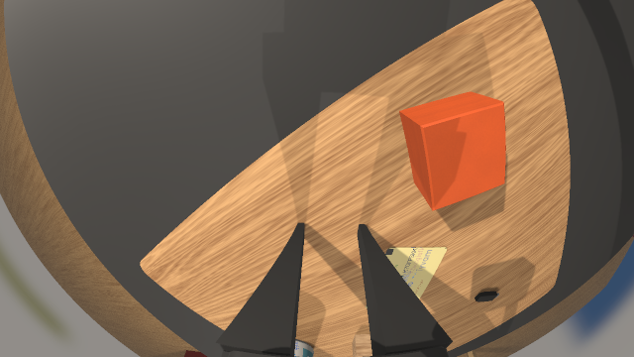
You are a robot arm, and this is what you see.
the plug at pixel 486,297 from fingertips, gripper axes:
Right by 7.2 inches, then down by 4.2 inches, then back by 0.3 inches
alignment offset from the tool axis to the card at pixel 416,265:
Right by 2.9 inches, then down by 1.6 inches
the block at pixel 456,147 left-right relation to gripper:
Right
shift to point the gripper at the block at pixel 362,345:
Right by 1.7 inches, then down by 6.6 inches
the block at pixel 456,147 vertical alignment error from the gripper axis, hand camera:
Up by 2.9 inches
